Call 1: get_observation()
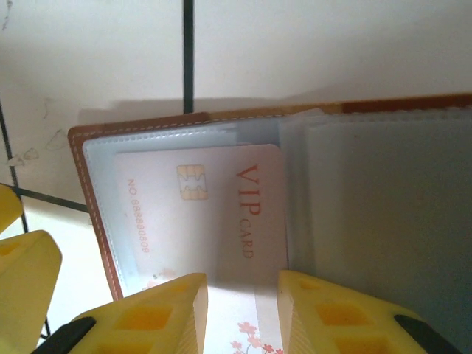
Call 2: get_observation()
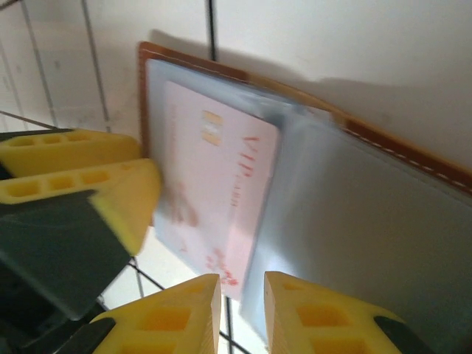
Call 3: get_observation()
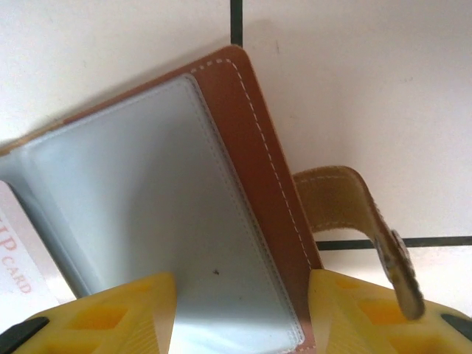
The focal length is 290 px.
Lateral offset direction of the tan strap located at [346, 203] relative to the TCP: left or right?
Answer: right
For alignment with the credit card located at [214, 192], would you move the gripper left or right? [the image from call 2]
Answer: left
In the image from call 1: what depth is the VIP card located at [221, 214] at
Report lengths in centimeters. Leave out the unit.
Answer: 9.1
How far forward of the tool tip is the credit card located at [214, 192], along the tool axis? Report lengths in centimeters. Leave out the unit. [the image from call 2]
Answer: 3.6
